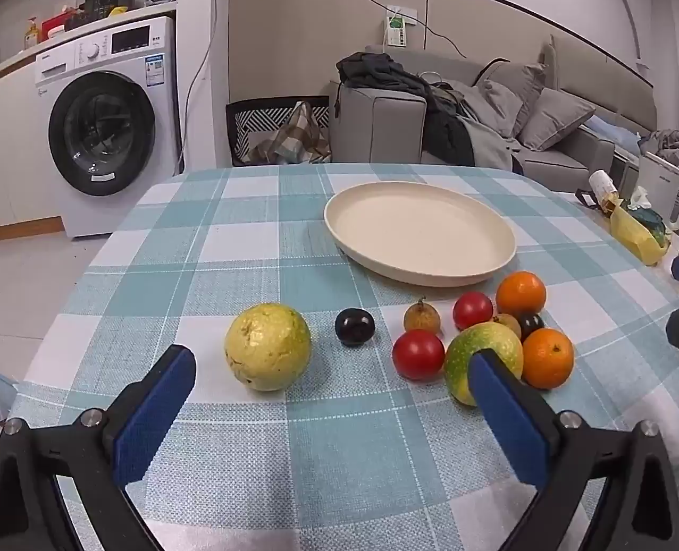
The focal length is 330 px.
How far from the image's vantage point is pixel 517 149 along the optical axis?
44.20 inches

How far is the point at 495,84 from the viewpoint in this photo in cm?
115.7

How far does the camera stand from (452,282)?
0.800 ft

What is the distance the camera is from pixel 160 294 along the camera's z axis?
242mm

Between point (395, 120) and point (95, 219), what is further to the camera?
point (95, 219)

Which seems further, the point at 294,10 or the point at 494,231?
the point at 294,10

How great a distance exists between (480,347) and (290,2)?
5.662 ft

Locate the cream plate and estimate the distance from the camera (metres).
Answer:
(420, 234), 0.333 metres

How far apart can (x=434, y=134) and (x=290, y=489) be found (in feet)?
3.514

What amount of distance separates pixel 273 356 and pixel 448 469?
11.1 centimetres

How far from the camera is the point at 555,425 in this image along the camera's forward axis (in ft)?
0.213

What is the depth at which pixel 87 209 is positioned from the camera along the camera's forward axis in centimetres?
101.9

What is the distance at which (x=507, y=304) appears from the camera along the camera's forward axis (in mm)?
224

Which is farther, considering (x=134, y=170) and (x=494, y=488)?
(x=134, y=170)

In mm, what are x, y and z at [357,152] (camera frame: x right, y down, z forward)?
(65, -435, 1099)

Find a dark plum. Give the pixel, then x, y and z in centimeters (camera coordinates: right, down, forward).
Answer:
[355,325], at (1.0, 3.2, 20.6)

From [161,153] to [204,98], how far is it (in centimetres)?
25.1

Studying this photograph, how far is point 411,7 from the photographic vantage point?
50.16 inches

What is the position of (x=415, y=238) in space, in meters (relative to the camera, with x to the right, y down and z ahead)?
(0.077, -0.037, 0.326)
